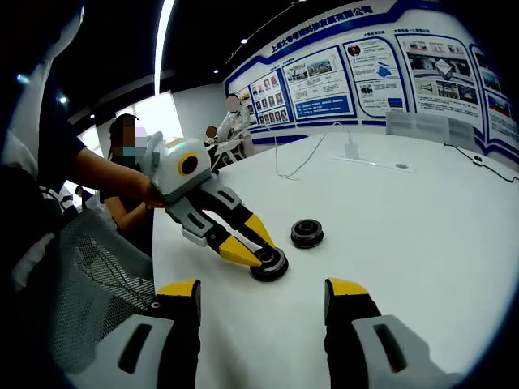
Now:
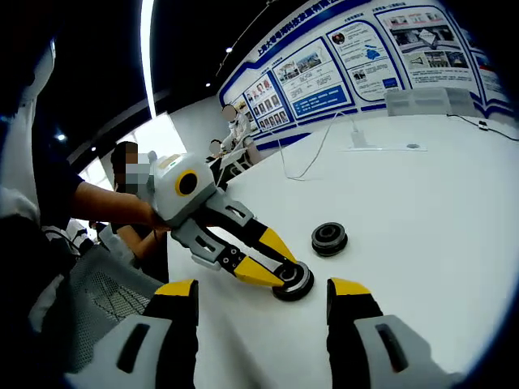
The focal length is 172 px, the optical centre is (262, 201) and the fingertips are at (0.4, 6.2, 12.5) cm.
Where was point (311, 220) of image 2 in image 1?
[293, 213]
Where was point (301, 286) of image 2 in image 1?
[276, 268]
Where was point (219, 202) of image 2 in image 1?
[212, 186]
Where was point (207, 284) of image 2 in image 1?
[189, 258]
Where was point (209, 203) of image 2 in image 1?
[203, 186]
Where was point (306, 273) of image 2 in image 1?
[282, 258]
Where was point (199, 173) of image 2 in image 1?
[200, 158]
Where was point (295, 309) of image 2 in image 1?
[269, 289]
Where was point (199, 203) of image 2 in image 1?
[195, 184]
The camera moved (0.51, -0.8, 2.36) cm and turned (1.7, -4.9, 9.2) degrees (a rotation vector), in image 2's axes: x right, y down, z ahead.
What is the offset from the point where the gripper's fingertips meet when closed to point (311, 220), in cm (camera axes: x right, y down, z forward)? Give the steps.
Same point in image 1: (293, 213)
Lens distortion: small
With the camera's turn undone = (293, 213) rotated by (-1.7, 4.9, -9.2) degrees = (310, 212)
Disparity in y = 212 − 220 = -8 px, too small to triangulate
Depth ≈ 26.1 cm
Right of the camera ≈ 7.7 cm
Down from the camera ≈ 3.0 cm
Offset = (right, down, depth) − fingertips = (7.7, 3.0, 26.1) − (0.4, 6.2, 12.5) = (7.3, -3.2, 13.6) cm
Is that point where the fingertips would close? no
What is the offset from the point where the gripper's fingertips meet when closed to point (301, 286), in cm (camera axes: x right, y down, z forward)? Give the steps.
Same point in image 1: (276, 268)
Lens distortion: too large to triangulate
Depth ≈ 14.4 cm
Right of the camera ≈ 3.6 cm
Down from the camera ≈ 8.0 cm
Offset = (right, down, depth) − fingertips = (3.6, 8.0, 14.4) − (0.4, 6.2, 12.5) = (3.2, 1.8, 1.9) cm
Is that point where the fingertips would close? no
